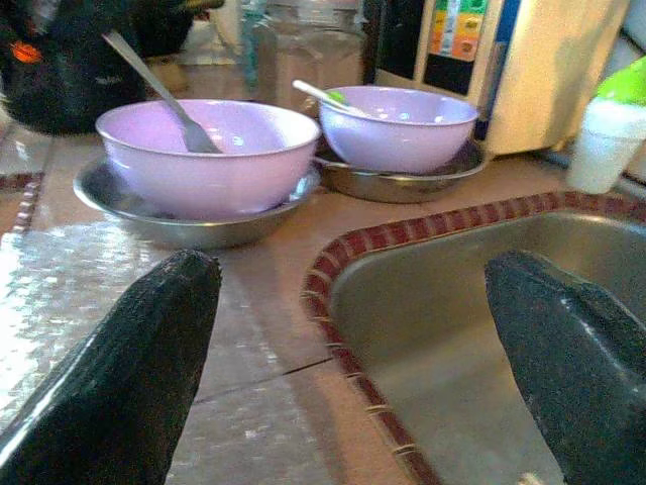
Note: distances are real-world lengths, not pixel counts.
What distance is there between point (x=386, y=36) and point (x=177, y=271)?
About 19.9 inches.
Is point (x=17, y=256) farther from the camera than point (x=444, y=230), or is it the other way around?
Point (x=444, y=230).
is the camera less than 3 inches away from point (x=330, y=382)
No.
Point (x=517, y=129) vs point (x=177, y=271): how much deeper into the scene is the first?
About 12.2 inches.
What's the distance to point (x=16, y=86) from the camera position?
About 15.8 inches.
What's the z-distance of point (x=386, y=36) from the camera?
About 19.8 inches.
Estimate the true distance between point (x=517, y=129) and point (x=17, y=256).
About 16.4 inches.
